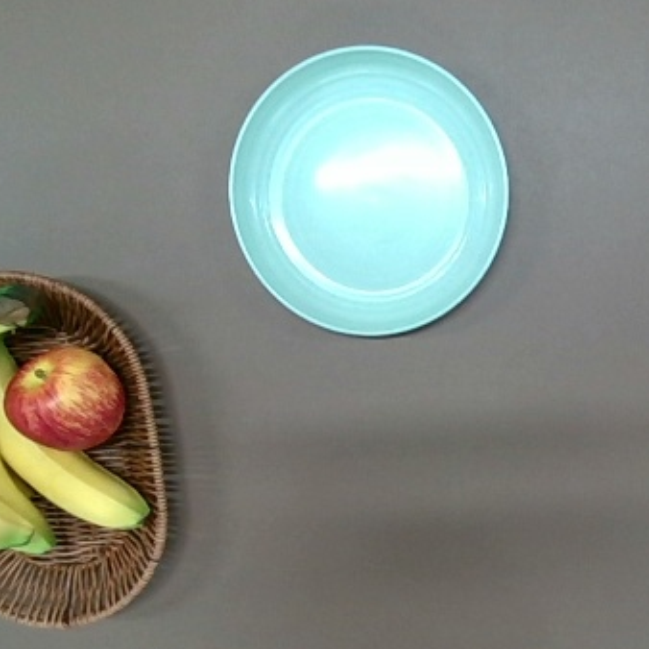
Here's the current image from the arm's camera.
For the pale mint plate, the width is 19.8 centimetres.
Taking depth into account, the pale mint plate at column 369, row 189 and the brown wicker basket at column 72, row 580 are 39.5 centimetres apart.
